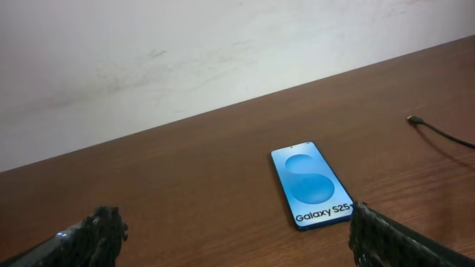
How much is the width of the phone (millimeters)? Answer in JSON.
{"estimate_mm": 73}

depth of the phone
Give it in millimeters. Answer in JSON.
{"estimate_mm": 301}

